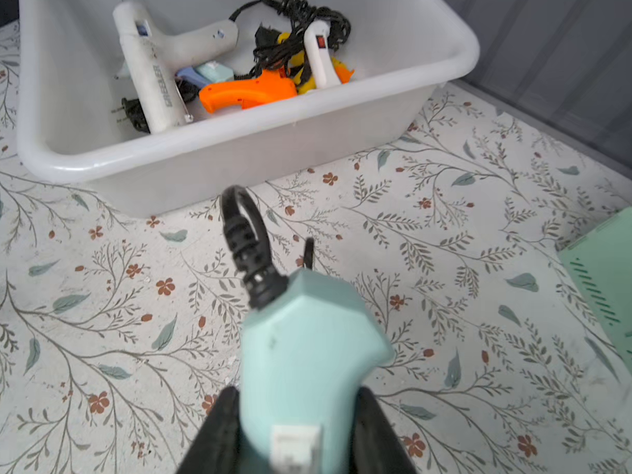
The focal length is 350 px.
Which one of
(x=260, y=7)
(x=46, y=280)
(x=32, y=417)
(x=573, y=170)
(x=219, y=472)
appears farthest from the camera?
(x=260, y=7)

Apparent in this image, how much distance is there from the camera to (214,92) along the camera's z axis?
0.399m

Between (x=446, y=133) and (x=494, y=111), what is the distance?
0.086m

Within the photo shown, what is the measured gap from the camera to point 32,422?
0.270 m

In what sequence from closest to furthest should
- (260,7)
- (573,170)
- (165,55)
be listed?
(165,55) < (573,170) < (260,7)

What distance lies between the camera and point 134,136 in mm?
392

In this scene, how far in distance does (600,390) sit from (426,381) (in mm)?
152

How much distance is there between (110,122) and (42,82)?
10.5 centimetres

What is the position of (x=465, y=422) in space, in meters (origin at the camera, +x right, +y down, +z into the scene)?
(0.121, 0.140, 0.303)

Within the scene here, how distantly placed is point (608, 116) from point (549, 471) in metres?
0.400

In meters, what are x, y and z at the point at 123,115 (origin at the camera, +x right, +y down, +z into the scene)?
(-0.230, -0.135, 0.396)

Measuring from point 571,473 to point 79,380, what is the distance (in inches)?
15.61

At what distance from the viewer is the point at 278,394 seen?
74mm

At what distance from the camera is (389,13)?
1.338 feet

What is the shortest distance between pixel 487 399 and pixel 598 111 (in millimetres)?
382

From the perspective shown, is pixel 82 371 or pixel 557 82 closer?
pixel 82 371

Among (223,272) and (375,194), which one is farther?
(375,194)

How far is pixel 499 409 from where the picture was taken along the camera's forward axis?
12.20 inches

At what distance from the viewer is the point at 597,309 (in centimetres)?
35.0

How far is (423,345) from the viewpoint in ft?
1.071

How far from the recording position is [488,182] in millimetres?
413

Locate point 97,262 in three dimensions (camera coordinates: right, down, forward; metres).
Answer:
(-0.211, 0.021, 0.328)
